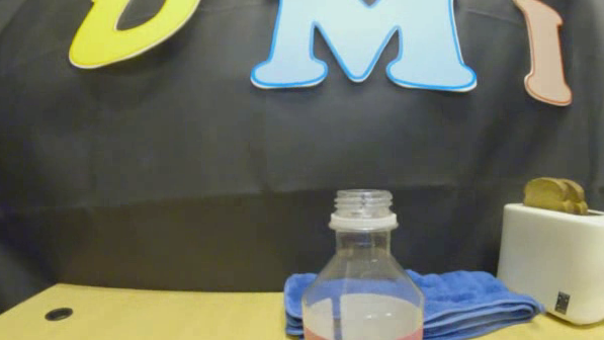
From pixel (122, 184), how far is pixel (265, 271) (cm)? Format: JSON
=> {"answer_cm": 28.6}
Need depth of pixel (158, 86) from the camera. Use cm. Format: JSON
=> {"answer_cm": 47.8}
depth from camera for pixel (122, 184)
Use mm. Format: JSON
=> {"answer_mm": 476}
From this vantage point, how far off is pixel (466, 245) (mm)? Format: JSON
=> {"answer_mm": 404}
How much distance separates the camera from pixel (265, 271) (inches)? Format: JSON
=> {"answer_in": 16.9}
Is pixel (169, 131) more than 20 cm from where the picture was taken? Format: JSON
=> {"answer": true}
